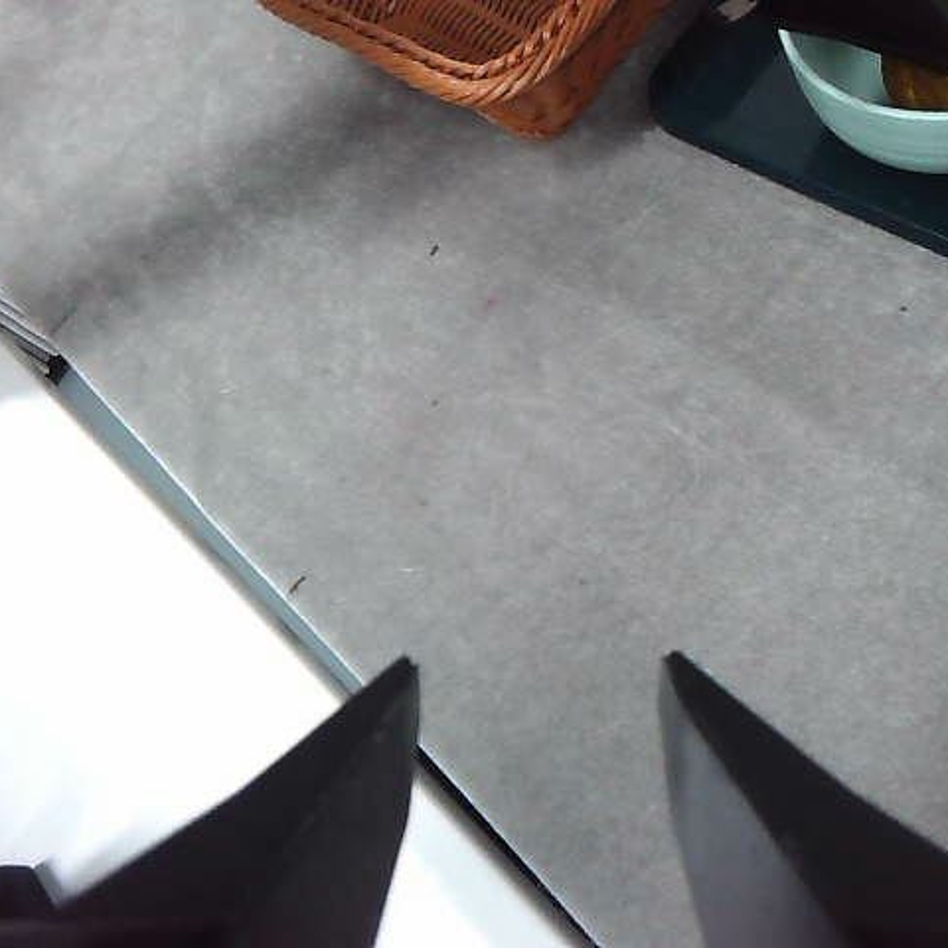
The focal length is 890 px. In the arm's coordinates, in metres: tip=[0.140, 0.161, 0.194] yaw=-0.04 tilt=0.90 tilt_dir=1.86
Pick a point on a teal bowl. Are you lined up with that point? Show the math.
Teal bowl: at (929, 143)
Spot straight below the gripper: (750, 815)
Gap right in the picture: about 0.083 m
Gap up in the picture: about 0.193 m
Picture right, in the arm's axes = (cos(yaw), sin(yaw)) = (cos(-0.04), sin(-0.04)) = (0.999, -0.040)
Picture up, in the arm's axes = (-sin(yaw), cos(yaw)) = (0.040, 0.999)
Move = gap right * picture right + gap up * picture up = 0.083 * (0.999, -0.040) + 0.193 * (0.040, 0.999) = (0.091, 0.189) m
Goal = tip + move = (0.140, 0.161) + (0.091, 0.189) = (0.231, 0.350) m
Distance to move = sqrt(0.091^2 + 0.189^2) = 0.210 m
Lined up (within 0.02 m)? 0.210 >= 0.02, so no
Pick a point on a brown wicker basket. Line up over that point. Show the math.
Brown wicker basket: at (522, 60)
Spot straight below the gripper: (750, 815)
Gap right in the picture: about -0.048 m
Gap up in the picture: about 0.262 m
Picture right, in the arm's axes = (cos(yaw), sin(yaw)) = (cos(-0.04), sin(-0.04)) = (0.999, -0.040)
Picture up, in the arm's axes = (-sin(yaw), cos(yaw)) = (0.040, 0.999)
Move = gap right * picture right + gap up * picture up = -0.048 * (0.999, -0.040) + 0.262 * (0.040, 0.999) = (-0.037, 0.264) m
Goal = tip + move = (0.140, 0.161) + (-0.037, 0.264) = (0.103, 0.425) m
Distance to move = sqrt((-0.037)^2 + 0.264^2) = 0.267 m
Lined up to begin with (within 0.02 m)? 0.267 >= 0.02, so no
